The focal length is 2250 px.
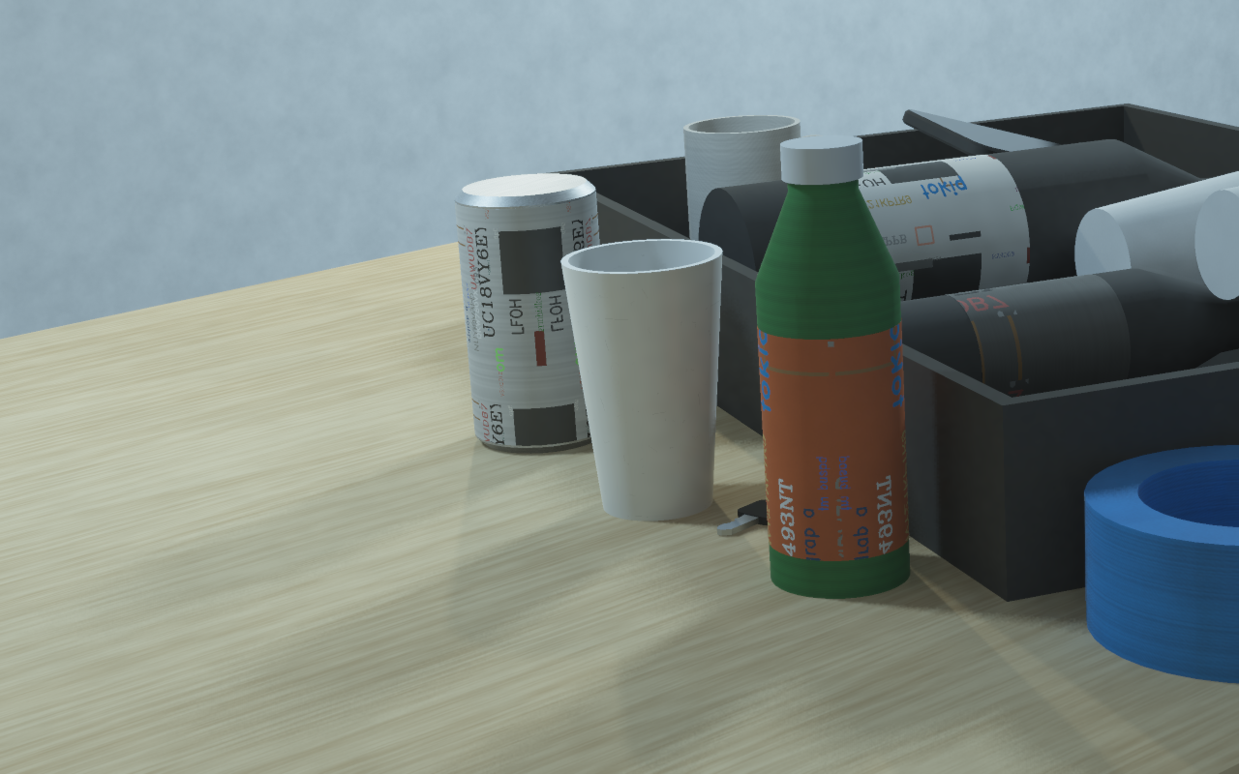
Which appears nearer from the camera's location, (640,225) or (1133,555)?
(1133,555)

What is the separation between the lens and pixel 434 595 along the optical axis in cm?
87.4

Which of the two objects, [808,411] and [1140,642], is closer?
[1140,642]

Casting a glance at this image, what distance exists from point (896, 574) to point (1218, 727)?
0.166 meters

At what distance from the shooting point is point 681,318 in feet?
3.006

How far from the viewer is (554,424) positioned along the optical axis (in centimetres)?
104.4

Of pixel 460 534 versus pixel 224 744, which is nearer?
pixel 224 744

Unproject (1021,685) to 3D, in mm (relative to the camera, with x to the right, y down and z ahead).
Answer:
(134, 100, 750)

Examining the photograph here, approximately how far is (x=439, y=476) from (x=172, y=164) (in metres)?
2.331

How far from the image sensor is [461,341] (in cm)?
127.7

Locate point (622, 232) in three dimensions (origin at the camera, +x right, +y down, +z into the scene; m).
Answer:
(0.002, -0.084, 1.219)

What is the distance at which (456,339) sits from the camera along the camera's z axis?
1283 mm

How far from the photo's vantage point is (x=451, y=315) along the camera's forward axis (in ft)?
4.399

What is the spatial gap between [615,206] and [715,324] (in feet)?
1.034

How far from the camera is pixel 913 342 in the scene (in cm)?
100.0

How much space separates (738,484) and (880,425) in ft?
0.543

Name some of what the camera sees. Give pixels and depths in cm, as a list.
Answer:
- cup (649, 371): 92.0 cm
- can (524, 308): 102.9 cm

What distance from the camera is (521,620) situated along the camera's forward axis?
2.758ft
